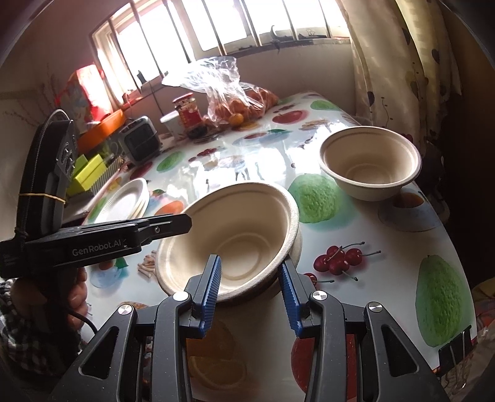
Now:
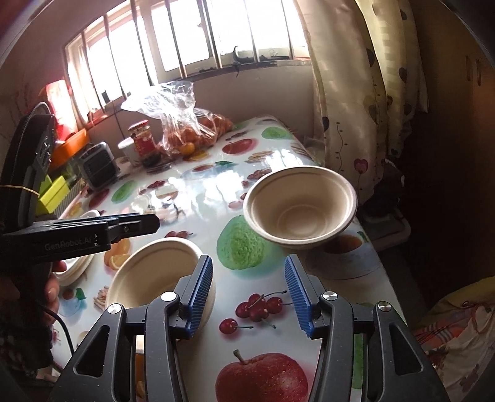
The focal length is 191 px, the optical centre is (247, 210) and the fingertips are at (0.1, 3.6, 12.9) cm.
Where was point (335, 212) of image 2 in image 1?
[399, 169]
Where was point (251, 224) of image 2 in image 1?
[330, 171]
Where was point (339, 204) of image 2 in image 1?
[402, 161]
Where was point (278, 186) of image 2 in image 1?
[343, 144]
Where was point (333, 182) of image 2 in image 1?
[395, 141]
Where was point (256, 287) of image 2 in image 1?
[333, 239]
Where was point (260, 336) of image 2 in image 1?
[342, 290]
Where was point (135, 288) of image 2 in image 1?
[193, 242]
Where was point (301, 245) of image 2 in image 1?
[379, 191]
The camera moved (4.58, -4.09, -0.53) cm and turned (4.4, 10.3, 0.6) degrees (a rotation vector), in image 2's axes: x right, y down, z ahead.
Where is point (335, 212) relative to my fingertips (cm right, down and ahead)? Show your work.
Same point in image 1: (399, 169)
Lens distortion: too large to triangulate
Estimated depth ≈ 21.8 cm
Right of the camera ≈ 10.9 cm
Down from the camera ≈ 0.3 cm
From the fingertips = (right, down, depth) − fingertips = (10.9, 0.3, 21.8) − (0.1, 3.6, 12.9) = (10.8, -3.3, 8.9) cm
Would the fingertips close on that exact spot? no
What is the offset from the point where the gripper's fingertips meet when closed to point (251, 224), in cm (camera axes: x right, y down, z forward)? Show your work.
Same point in image 1: (330, 171)
Lens distortion: too large to triangulate
Estimated depth ≈ 19.9 cm
Right of the camera = (x − centre x) × depth ÷ focal length = (251 − 247) × 19.9 ÷ 191 = 0.4 cm
Down from the camera = (y − centre y) × depth ÷ focal length = (224 − 210) × 19.9 ÷ 191 = 1.5 cm
From the fingertips = (right, down, depth) − fingertips = (0.4, 1.5, 19.9) − (0.1, 3.6, 12.9) = (0.3, -2.1, 7.0) cm
Would the fingertips close on that exact spot? no
